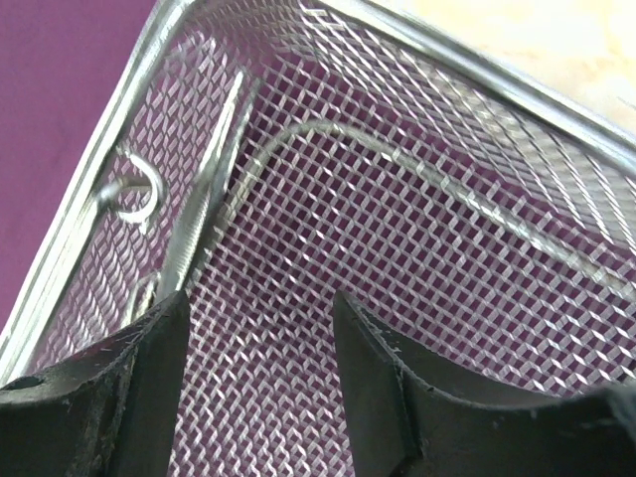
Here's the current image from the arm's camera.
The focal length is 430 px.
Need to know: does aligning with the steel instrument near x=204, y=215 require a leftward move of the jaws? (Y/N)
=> Y
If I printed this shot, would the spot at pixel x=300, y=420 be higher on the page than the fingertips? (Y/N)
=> N
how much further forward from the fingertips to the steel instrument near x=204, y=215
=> 3.6 cm
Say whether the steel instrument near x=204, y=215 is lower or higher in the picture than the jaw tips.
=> higher
